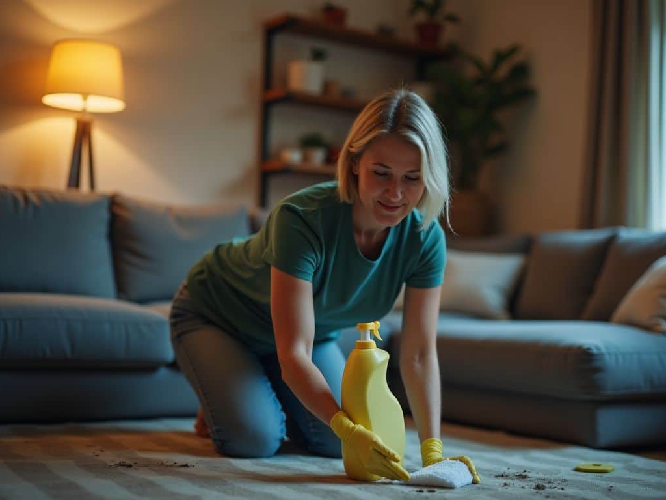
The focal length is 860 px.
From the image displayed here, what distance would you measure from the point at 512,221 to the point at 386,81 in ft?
3.50

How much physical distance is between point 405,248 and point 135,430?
1145mm

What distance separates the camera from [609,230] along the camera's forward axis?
3460mm

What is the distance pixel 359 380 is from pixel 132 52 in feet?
9.30

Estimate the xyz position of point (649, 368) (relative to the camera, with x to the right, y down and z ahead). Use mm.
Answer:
(930, 349, 2505)

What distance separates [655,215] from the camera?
3650 millimetres

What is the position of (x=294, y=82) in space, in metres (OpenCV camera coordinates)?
(-0.19, -0.82, 4.26)

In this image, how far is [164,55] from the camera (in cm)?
414

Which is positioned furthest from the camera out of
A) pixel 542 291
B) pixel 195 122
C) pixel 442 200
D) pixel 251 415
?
pixel 195 122

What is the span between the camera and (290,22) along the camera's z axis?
419 centimetres

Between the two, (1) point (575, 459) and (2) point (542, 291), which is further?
(2) point (542, 291)

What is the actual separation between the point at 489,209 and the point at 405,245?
261 centimetres

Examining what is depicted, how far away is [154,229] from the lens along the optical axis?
353 centimetres

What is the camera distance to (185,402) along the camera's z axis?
294 cm

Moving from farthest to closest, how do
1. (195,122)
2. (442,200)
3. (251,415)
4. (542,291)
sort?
(195,122)
(542,291)
(251,415)
(442,200)

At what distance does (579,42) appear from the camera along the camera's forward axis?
4.13 m

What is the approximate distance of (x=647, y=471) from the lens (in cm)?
207

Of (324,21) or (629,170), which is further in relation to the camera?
(324,21)

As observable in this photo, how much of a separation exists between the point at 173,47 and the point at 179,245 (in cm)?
115

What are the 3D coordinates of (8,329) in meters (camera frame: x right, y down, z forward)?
(-0.97, 0.24, 2.62)

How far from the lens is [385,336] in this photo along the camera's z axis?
3.24 meters

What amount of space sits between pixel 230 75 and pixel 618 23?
6.09 feet
